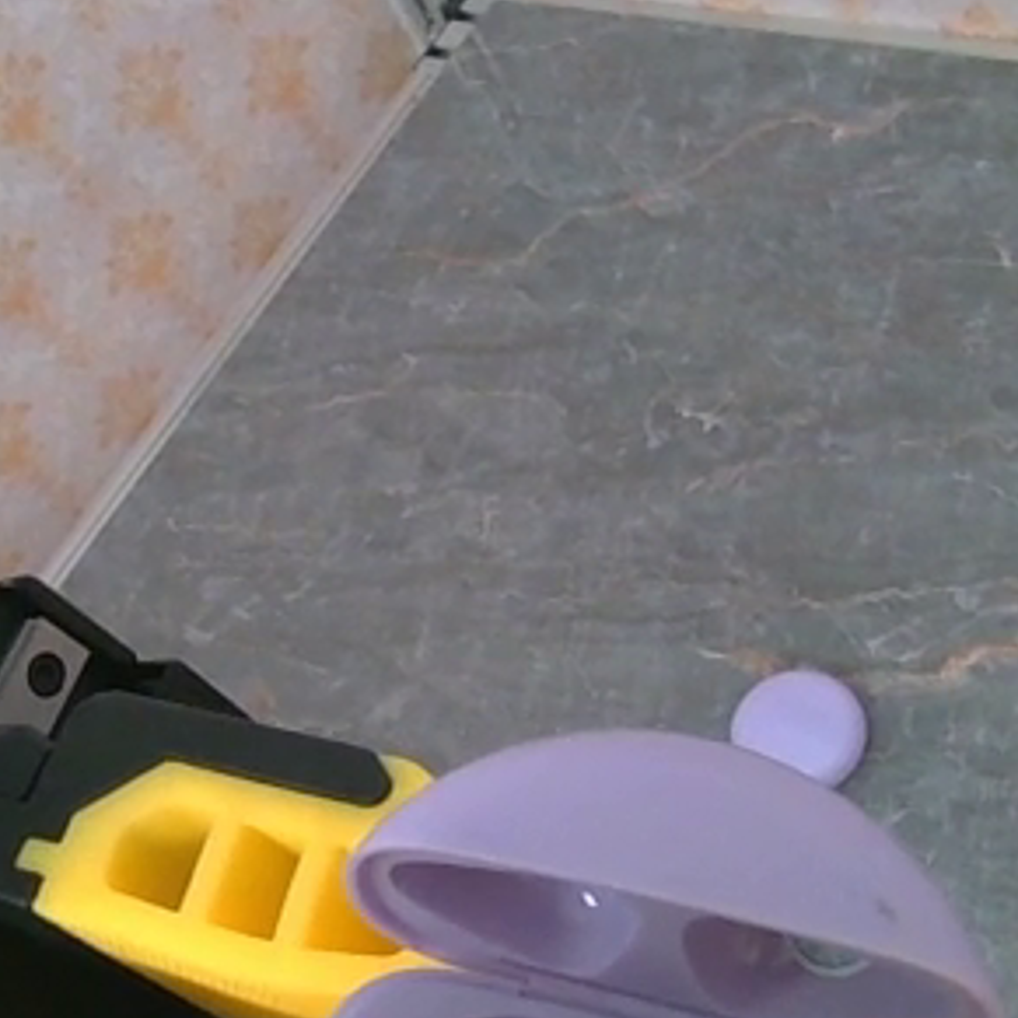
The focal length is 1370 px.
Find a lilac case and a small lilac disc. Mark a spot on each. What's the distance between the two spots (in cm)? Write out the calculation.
Lilac case: pixel (655, 911), depth ≈ 9.9 cm
Small lilac disc: pixel (802, 718), depth ≈ 51.0 cm
Gap in the image plane ≈ 14.8 cm
Depth gap = 51.0 - 9.9 = 41.1 cm
Straight-line distance = sqrt(gap in the image plane^2 + depth gap^2) = sqrt(14.8^2 + 41.1^2) = 43.7 cm
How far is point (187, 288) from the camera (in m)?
0.860
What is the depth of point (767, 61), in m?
0.693
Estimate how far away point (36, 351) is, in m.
0.809
